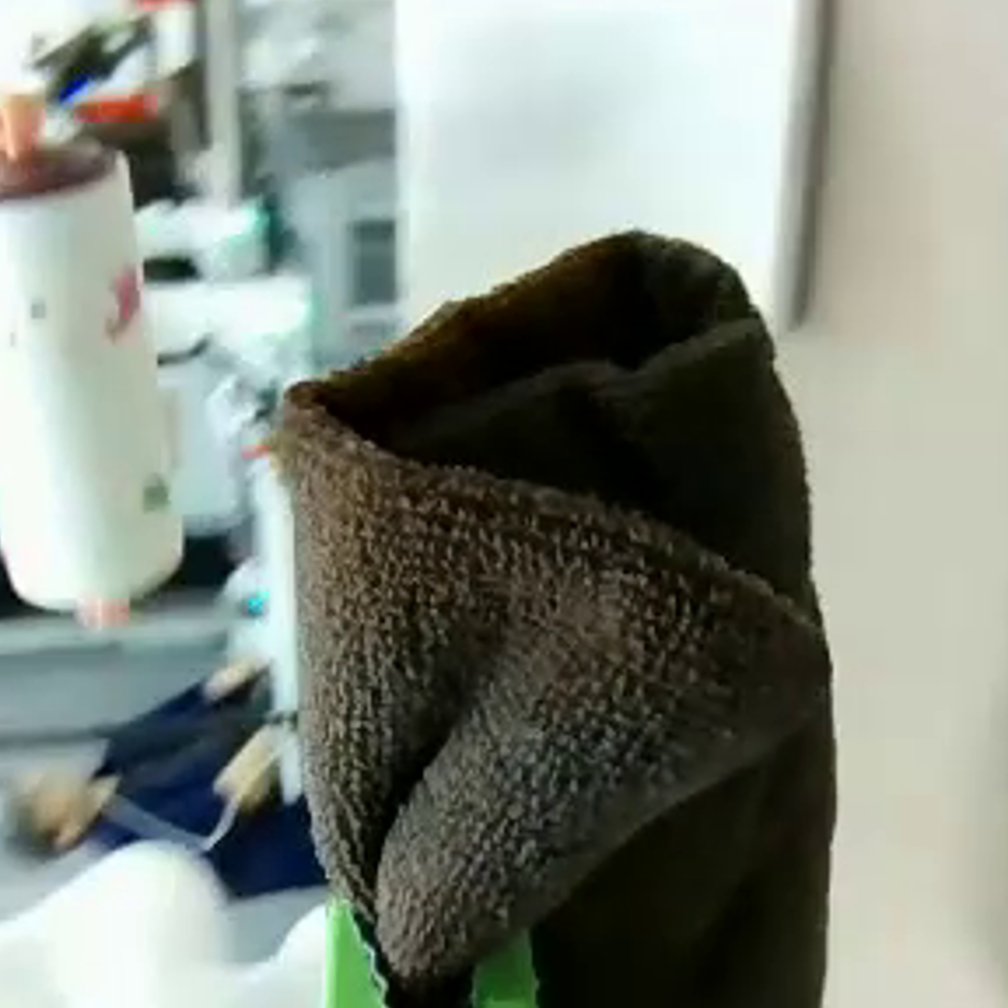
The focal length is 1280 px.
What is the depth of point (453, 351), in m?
0.133
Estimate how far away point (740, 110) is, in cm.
29.9
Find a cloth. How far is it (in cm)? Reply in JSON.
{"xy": [558, 603], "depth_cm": 12.2}
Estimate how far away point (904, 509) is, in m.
0.286
